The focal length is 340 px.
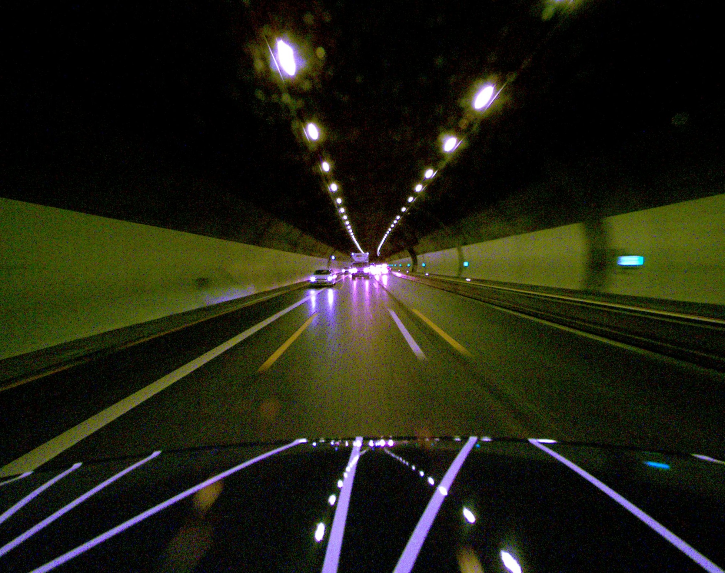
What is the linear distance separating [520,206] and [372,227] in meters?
40.5

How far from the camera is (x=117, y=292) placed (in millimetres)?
9370

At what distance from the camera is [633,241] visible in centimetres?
1238

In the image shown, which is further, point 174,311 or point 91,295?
point 174,311

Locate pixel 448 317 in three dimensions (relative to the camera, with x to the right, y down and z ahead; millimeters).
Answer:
(2693, 944, 10639)

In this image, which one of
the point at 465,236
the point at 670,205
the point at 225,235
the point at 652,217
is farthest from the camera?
the point at 465,236

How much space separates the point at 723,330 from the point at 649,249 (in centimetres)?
511

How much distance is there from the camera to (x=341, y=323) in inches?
394

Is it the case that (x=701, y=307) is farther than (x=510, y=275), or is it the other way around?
(x=510, y=275)

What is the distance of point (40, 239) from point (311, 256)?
35.3 meters

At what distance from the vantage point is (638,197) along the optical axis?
1140 centimetres

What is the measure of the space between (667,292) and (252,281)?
1920 cm

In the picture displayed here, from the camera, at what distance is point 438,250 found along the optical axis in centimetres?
4329

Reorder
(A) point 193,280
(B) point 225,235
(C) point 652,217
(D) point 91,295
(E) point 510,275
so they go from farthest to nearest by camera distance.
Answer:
(E) point 510,275 > (B) point 225,235 > (A) point 193,280 > (C) point 652,217 > (D) point 91,295

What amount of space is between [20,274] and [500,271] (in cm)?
2438

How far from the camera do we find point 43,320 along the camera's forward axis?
7.14 metres

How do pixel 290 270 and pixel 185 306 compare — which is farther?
pixel 290 270

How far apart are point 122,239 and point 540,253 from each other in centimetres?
1926

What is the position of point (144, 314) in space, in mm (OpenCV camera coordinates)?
(-6668, 852, 10345)

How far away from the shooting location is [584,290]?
15.0 m

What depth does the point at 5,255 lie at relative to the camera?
6.40m

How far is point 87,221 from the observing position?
804 centimetres

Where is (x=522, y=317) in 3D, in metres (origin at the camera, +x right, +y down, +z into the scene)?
(4.61, 0.88, 9.83)
